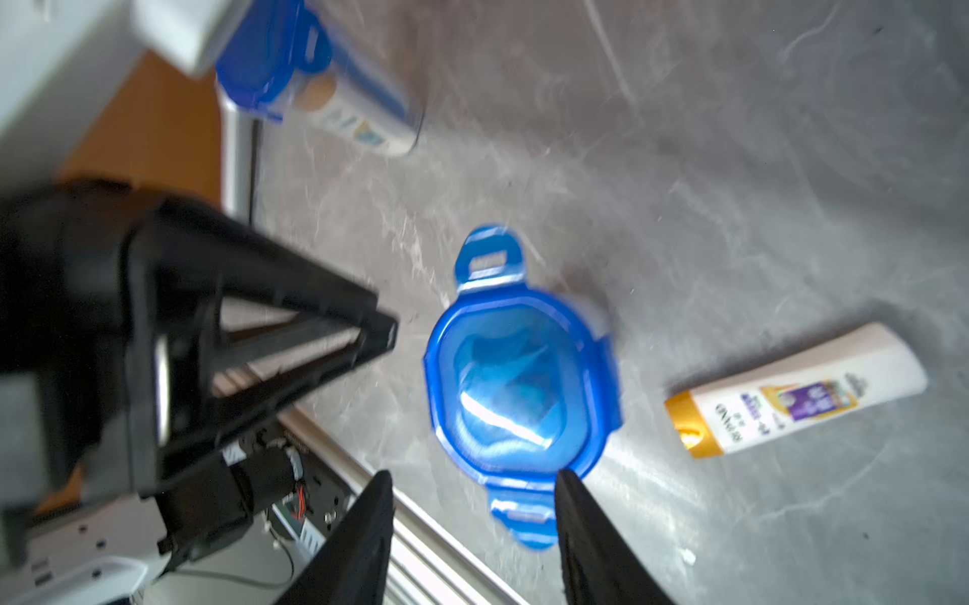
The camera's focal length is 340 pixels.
Euclidean distance to the blue lid located at (520, 370) from fingertips - 2.1 inches
the gold cap located at (698, 439) fingertip range - 7.6 inches
